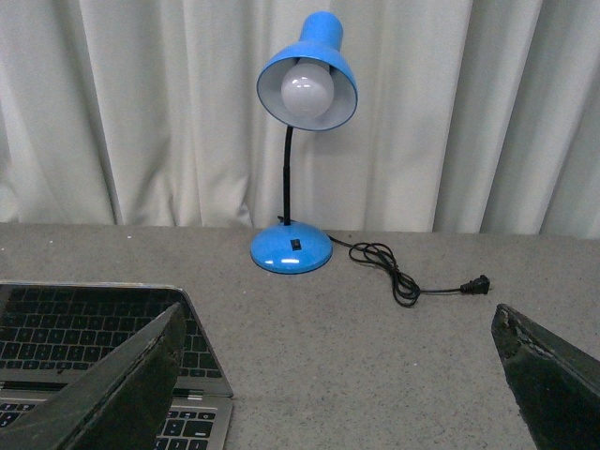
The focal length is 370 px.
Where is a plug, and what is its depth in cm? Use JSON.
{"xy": [480, 285], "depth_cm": 53.3}
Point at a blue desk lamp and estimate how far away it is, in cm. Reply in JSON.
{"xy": [307, 84], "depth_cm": 41.3}
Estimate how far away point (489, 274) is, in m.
0.581
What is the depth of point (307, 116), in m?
0.446
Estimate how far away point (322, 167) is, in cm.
64.4
